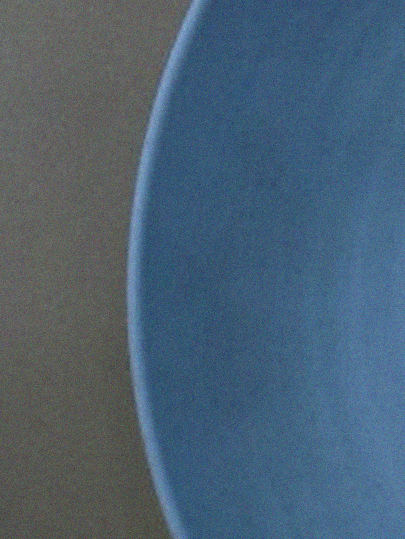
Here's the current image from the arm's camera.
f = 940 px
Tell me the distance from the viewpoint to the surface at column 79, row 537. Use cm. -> The camera is 19.3 cm from the surface at column 79, row 537.
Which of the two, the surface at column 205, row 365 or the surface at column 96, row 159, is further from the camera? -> My answer is the surface at column 96, row 159.
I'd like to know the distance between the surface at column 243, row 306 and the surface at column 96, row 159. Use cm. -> My estimate is 4.9 cm.
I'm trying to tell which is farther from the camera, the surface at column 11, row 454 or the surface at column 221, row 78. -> The surface at column 11, row 454 is further.
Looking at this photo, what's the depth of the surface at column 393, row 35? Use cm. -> 17.8 cm.
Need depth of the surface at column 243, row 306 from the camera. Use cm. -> Approximately 17.3 cm.
